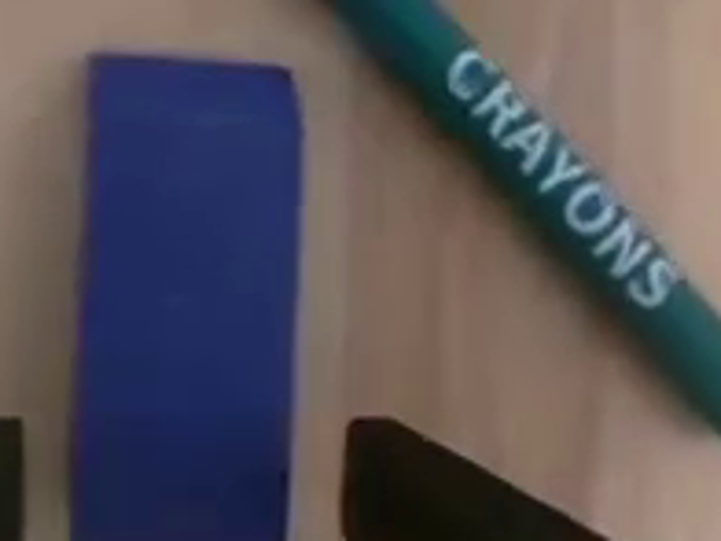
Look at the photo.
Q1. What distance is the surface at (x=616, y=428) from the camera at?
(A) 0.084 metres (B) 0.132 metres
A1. (B) 0.132 metres

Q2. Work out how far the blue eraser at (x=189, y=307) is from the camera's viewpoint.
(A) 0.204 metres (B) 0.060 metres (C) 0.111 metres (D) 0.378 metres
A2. (C) 0.111 metres

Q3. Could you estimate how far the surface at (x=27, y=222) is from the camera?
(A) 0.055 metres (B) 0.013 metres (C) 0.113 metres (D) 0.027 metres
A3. (C) 0.113 metres

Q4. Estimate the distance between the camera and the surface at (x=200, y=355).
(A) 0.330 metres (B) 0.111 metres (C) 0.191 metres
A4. (B) 0.111 metres

